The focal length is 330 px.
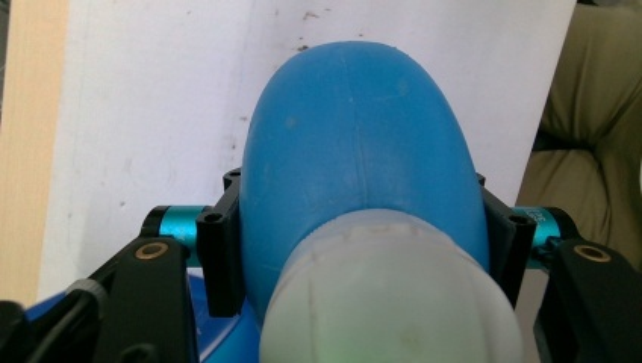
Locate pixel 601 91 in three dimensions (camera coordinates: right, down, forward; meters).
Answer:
(0.364, -0.117, 0.422)

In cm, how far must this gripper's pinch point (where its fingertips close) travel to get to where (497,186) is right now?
27.0

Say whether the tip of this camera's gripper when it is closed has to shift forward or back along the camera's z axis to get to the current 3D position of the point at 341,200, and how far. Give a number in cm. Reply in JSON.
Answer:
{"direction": "back", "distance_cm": 3.9}

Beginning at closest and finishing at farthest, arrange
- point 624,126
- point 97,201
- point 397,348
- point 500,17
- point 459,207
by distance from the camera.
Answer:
point 397,348 < point 459,207 < point 500,17 < point 97,201 < point 624,126

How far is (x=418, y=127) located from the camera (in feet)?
0.28

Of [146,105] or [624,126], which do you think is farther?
[624,126]

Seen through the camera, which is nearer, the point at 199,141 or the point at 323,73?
the point at 323,73

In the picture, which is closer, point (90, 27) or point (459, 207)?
point (459, 207)

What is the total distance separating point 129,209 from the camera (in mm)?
373

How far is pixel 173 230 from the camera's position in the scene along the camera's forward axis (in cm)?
8.5

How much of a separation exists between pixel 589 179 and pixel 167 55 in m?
0.55

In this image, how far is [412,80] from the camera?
0.302ft

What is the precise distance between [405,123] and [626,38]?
0.51 meters

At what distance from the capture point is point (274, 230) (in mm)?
78

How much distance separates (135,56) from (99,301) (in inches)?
14.20

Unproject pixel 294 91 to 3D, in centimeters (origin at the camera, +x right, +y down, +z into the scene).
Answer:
(-0.7, -2.5, 9.0)

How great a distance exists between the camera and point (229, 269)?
8.4cm

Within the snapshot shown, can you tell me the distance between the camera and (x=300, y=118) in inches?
3.33

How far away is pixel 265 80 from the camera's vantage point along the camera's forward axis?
339 mm

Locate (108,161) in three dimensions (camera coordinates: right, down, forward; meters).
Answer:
(-0.241, -0.023, 0.369)

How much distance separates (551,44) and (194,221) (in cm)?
36.2

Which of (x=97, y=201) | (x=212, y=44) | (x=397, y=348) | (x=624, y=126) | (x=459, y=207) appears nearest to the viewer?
(x=397, y=348)

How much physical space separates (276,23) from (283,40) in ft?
0.06

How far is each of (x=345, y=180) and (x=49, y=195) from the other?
0.45m

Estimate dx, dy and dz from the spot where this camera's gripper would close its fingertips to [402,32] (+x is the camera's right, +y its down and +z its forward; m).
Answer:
(0.069, -0.153, 0.206)

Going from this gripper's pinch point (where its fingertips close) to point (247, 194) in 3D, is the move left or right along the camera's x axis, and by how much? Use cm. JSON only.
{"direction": "left", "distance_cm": 2.9}

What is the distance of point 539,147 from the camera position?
0.51m
